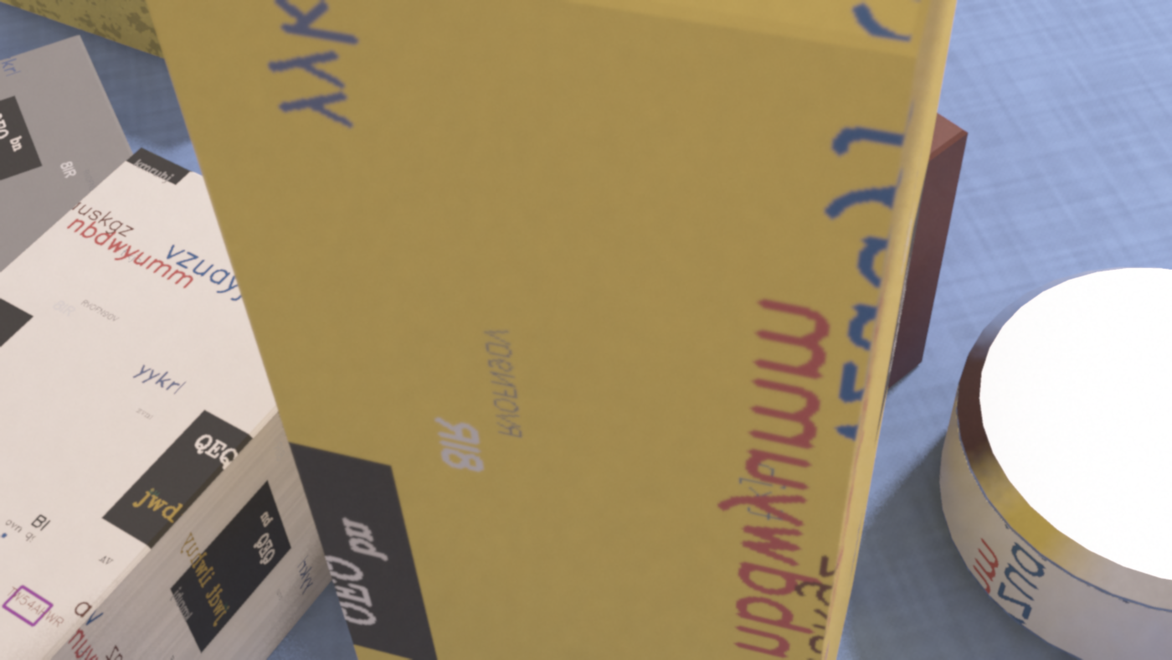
In this image, the depth of the surface at <616, 368> is roughly 17.3 centimetres.
Between the surface at <1, 657> and the surface at <372, 154>, the nearer to the camera turns out to be the surface at <372, 154>.
Between the surface at <936, 240> and the surface at <738, 459>, the one that comes first in depth is the surface at <738, 459>.
The surface at <851, 627> and the surface at <196, 6> differ in depth, and the closer of them is the surface at <196, 6>.
The direct distance between the surface at <196, 6> and the surface at <851, 627> works out to 21.9 centimetres.
Straight-line distance, the surface at <936, 240> to the surface at <372, 154>: 19.8 centimetres.
The estimated distance from the surface at <1, 657> to the surface at <738, 459> is 14.4 centimetres.
